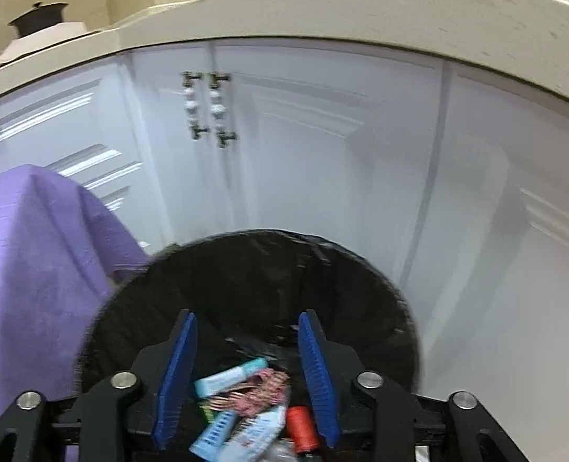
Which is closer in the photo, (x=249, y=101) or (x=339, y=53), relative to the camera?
(x=339, y=53)

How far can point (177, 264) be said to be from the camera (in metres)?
0.313

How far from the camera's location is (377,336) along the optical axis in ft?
0.845

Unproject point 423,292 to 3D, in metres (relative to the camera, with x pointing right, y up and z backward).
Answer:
(0.150, -0.064, -0.321)

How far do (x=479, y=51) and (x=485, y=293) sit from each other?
0.207 meters

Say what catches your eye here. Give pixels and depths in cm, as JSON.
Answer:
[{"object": "black-lined trash bin", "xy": [248, 268], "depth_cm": 34.2}, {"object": "red bottle", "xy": [301, 427], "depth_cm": 27.1}]

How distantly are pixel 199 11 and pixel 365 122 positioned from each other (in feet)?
0.877

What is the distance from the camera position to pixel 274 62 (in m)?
0.338

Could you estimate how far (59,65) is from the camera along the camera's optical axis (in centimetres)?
52.9

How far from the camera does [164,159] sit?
0.758 m

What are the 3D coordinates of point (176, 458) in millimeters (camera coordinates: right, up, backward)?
(-90, -201, -223)

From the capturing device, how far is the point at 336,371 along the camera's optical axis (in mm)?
86

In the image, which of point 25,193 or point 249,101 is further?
point 249,101

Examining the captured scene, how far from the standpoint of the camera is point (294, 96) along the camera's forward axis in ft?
1.130

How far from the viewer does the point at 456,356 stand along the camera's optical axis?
12.20 inches

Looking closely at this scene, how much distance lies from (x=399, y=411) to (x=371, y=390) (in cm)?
1.0

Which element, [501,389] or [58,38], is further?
[58,38]

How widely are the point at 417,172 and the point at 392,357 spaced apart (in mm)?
160
